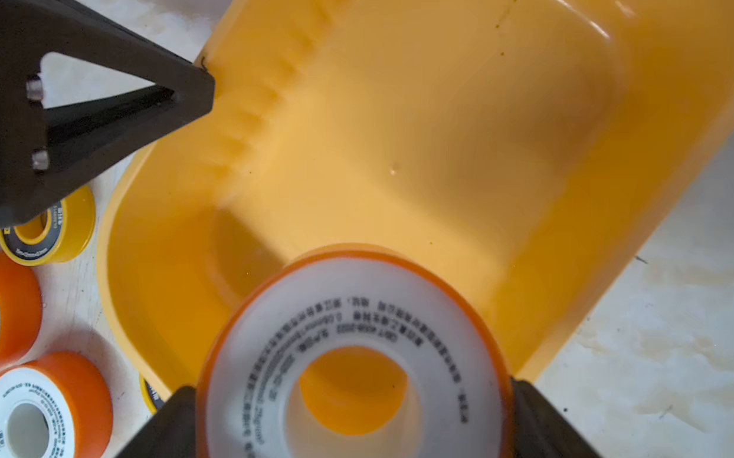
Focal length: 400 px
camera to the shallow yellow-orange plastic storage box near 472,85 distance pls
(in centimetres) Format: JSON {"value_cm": 19.8}
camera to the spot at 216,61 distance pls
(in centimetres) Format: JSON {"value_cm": 16.4}
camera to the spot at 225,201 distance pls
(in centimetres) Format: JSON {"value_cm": 22.3}
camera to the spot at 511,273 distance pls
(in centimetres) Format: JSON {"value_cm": 19.9}
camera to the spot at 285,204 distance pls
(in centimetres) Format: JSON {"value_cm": 21.9}
